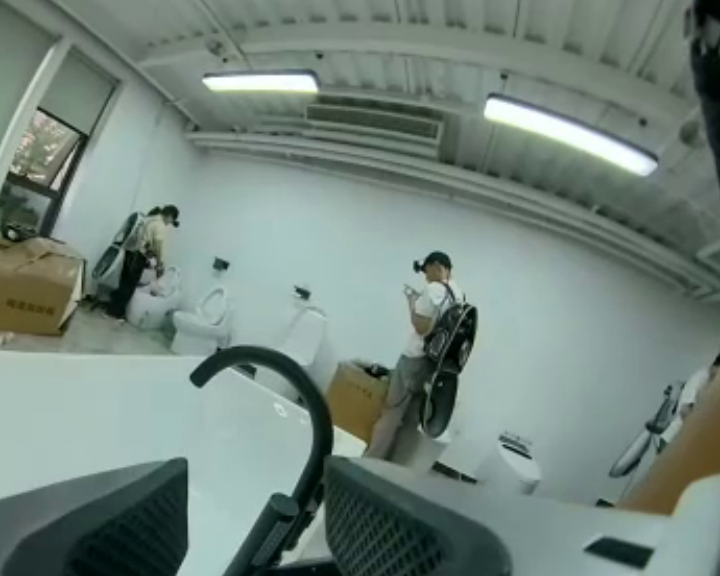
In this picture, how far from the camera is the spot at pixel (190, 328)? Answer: Its depth is about 2778 millimeters.
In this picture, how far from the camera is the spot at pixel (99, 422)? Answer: Its depth is about 638 millimeters.
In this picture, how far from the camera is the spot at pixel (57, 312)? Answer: Its depth is about 1550 millimeters.
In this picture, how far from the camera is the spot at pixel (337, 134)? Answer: Its depth is about 3065 millimeters.
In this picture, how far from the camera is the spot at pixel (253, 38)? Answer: Its depth is about 2105 millimeters.
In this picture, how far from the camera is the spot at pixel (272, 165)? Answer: Its depth is about 3784 millimeters.
